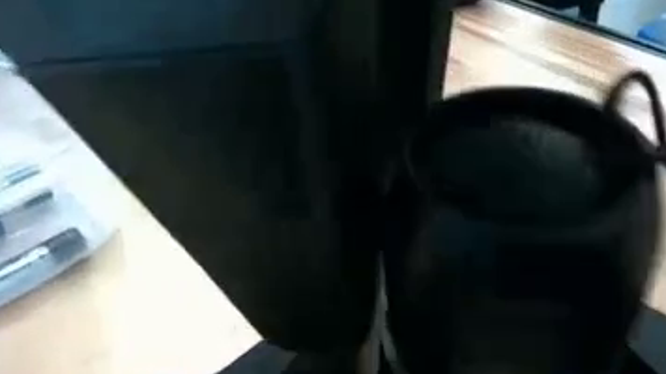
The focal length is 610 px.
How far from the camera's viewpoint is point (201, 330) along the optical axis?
190 millimetres

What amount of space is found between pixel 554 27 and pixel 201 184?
39.2cm

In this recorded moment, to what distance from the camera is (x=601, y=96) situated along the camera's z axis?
306 millimetres

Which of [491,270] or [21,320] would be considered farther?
[21,320]

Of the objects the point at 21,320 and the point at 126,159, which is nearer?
the point at 126,159

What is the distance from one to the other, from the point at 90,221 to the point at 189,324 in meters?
0.069

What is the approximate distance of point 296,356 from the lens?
0.070 m

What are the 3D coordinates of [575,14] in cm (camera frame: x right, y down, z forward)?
(24.8, -17.7, 59.1)

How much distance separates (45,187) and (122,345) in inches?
3.73

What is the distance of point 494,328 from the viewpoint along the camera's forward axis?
0.056m

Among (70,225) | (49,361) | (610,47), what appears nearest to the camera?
(49,361)

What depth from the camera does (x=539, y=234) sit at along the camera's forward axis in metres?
0.050

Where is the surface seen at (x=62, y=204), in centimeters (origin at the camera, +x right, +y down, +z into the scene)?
(-10.2, 0.7, 24.3)

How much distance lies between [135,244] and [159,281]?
0.080 feet

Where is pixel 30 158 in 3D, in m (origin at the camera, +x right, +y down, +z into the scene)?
(-0.130, -0.013, 0.279)

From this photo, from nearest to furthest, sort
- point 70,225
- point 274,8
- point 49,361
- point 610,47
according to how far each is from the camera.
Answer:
point 274,8, point 49,361, point 70,225, point 610,47

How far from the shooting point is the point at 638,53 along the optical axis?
0.353m

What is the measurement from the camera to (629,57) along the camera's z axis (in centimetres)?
34.8

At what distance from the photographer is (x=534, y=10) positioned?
425mm

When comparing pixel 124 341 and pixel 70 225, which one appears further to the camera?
pixel 70 225

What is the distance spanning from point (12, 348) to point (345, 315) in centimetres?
15.7

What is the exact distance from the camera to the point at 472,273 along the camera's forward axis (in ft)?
0.177

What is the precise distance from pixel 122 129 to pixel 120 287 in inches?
6.57
